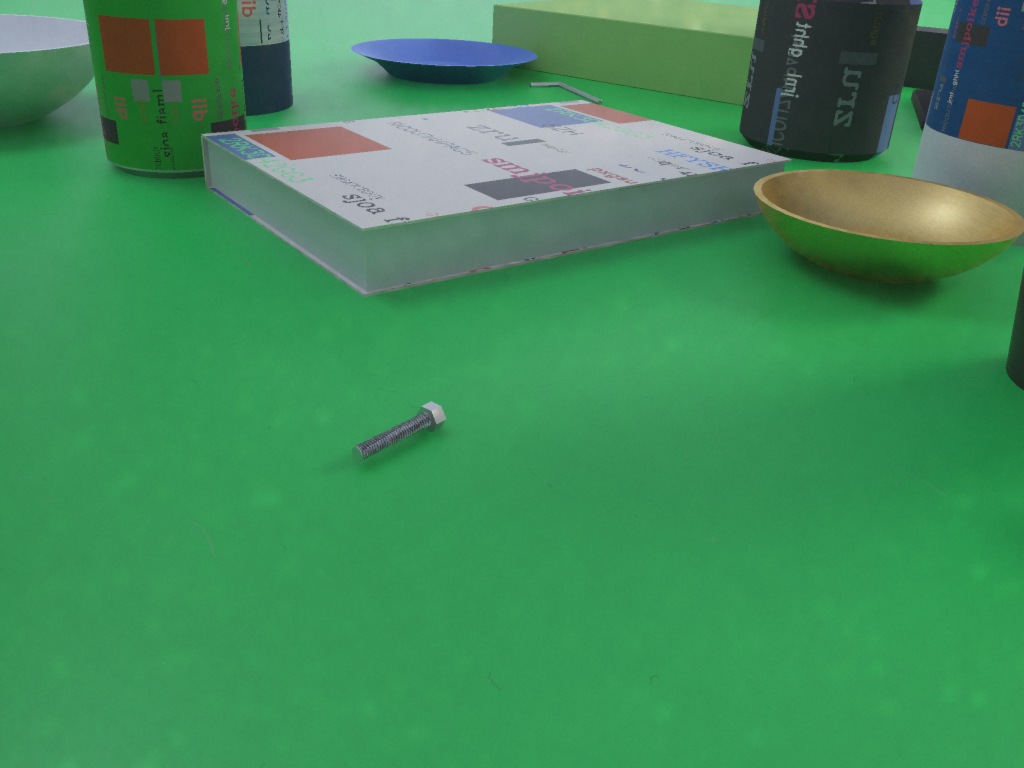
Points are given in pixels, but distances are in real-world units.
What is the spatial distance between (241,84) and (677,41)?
1.208 feet

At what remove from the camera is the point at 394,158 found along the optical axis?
38.7 cm

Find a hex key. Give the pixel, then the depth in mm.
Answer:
(567, 88), 688 mm

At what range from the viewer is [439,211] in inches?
12.77

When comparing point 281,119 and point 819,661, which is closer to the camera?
point 819,661

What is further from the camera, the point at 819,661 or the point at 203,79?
the point at 203,79

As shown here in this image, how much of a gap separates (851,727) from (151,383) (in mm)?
192

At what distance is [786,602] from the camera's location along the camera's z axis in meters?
0.184

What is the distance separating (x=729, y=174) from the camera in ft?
1.324

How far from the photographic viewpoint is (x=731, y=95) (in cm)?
67.3

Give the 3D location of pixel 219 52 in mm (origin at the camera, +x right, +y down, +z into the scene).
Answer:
(-132, -150, 416)

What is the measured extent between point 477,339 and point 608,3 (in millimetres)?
639

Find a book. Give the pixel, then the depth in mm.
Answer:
(478,187), 354 mm

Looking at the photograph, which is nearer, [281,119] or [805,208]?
[805,208]

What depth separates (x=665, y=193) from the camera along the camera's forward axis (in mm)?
384

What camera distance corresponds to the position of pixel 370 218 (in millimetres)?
313

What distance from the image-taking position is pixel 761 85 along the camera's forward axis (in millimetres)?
528

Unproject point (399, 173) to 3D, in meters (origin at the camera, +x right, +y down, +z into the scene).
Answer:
(-0.045, -0.084, 0.367)

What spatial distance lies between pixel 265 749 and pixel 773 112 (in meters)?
0.472
